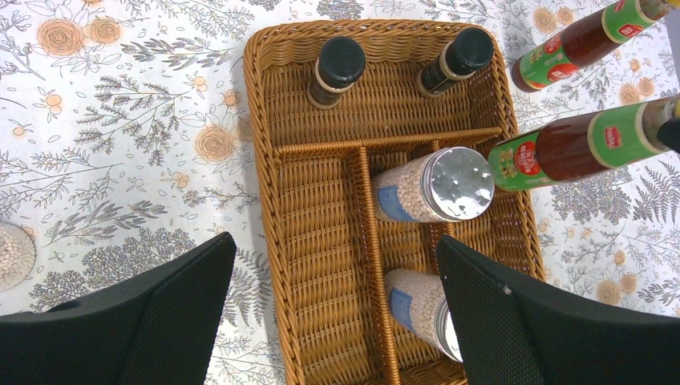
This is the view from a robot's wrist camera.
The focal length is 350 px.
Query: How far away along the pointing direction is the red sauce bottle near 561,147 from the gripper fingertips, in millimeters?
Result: Something like 115 mm.
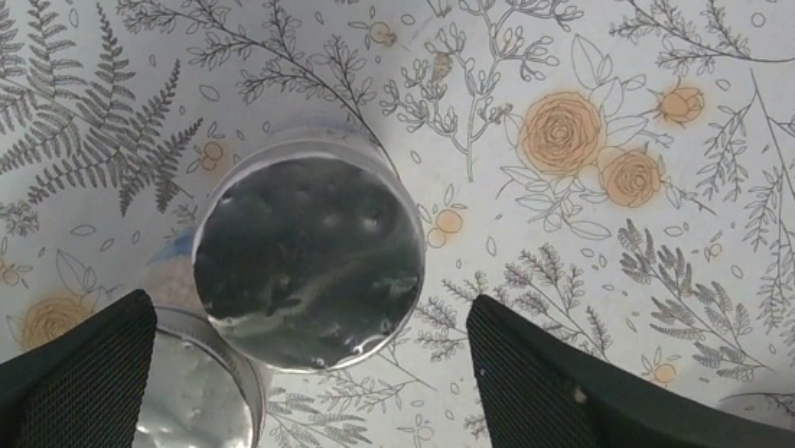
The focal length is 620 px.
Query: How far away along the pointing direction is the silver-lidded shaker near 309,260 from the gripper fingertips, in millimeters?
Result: Something like 6 mm.
